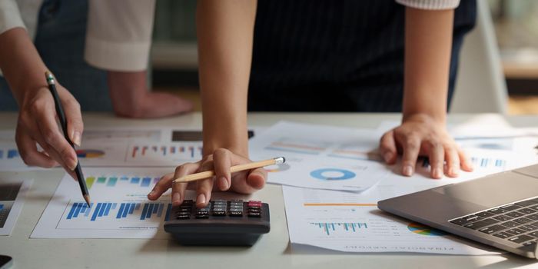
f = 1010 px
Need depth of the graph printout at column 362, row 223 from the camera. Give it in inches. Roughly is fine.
roughly 50 inches
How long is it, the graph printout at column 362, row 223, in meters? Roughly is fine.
roughly 0.27 meters
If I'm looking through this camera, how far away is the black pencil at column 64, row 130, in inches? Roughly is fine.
roughly 55 inches
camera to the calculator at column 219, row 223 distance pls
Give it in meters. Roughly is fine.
roughly 1.21 meters
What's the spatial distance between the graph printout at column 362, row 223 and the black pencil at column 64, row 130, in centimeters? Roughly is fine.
roughly 43 centimeters
